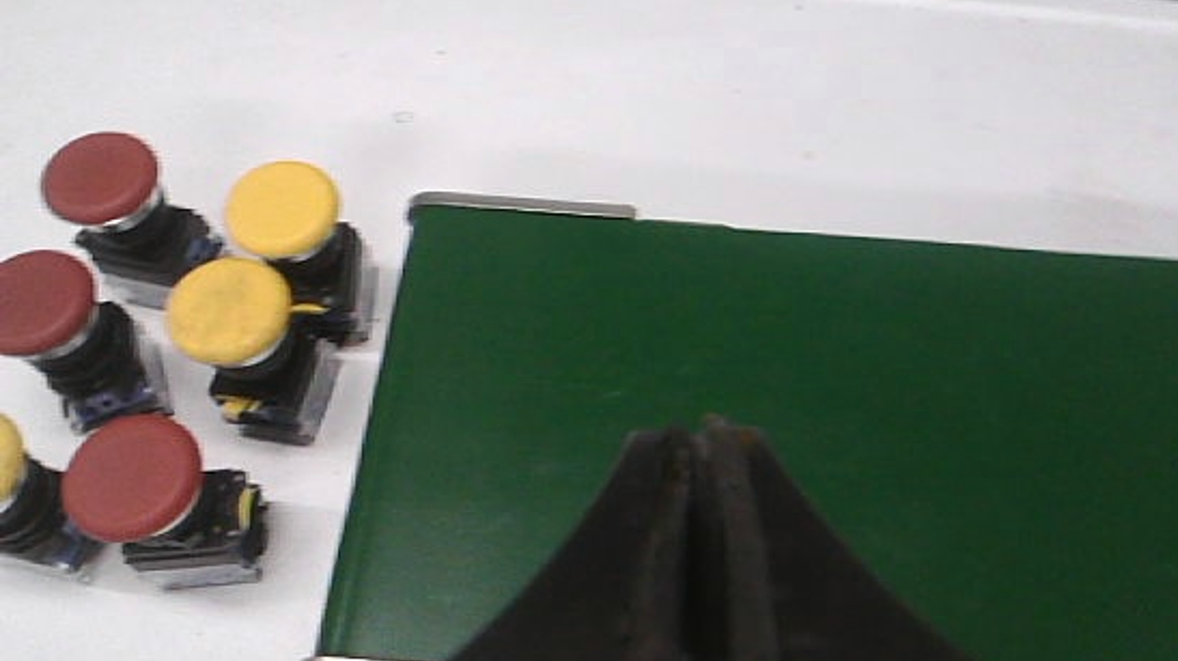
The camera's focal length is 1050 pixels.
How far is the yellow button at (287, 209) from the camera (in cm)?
33.8
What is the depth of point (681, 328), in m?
0.34
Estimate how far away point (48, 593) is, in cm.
35.6
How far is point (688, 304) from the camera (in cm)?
34.7
